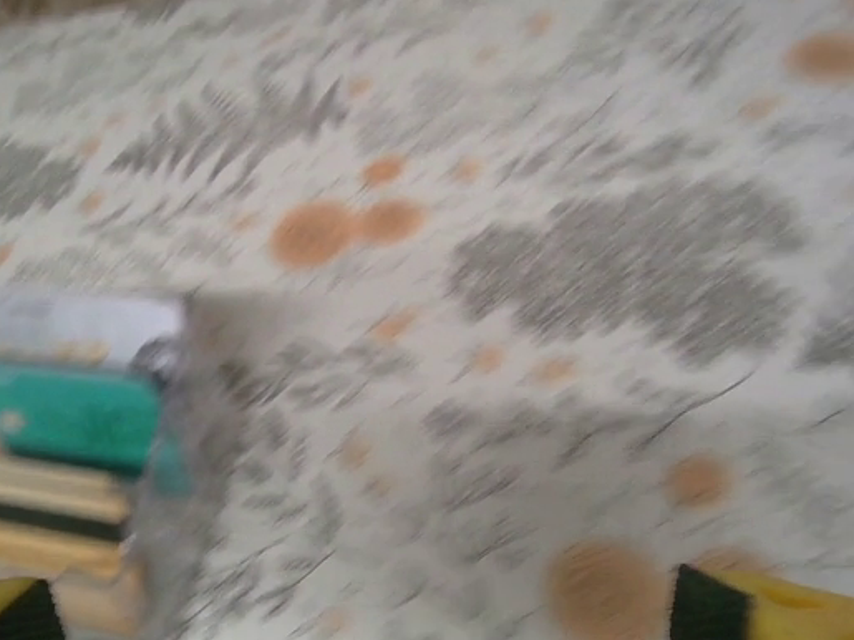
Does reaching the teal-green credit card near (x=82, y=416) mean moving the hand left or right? left
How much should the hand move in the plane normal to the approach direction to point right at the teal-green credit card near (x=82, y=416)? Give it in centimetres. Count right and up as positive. -10.5, -5.2
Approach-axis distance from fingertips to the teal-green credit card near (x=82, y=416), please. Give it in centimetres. 14.4
